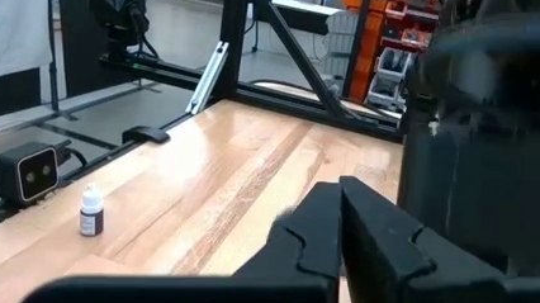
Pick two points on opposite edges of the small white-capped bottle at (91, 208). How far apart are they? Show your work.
True span ≈ 4.8 cm
Edges: (91, 183), (91, 236)
Span in the image = 236 − 183 = 53 px
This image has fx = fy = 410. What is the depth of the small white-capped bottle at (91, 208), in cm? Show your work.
Distance from the camera = focal length × true span ÷ span in the image = 410 × 4.8 ÷ 53 = 37.1 cm
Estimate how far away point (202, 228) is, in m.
0.409
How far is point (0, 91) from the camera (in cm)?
225.4
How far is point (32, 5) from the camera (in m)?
2.315
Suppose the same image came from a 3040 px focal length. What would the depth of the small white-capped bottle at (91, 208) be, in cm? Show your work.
Distance from the camera = focal length × true span ÷ span in the image = 3040 × 4.8 ÷ 53 = 275.3 cm
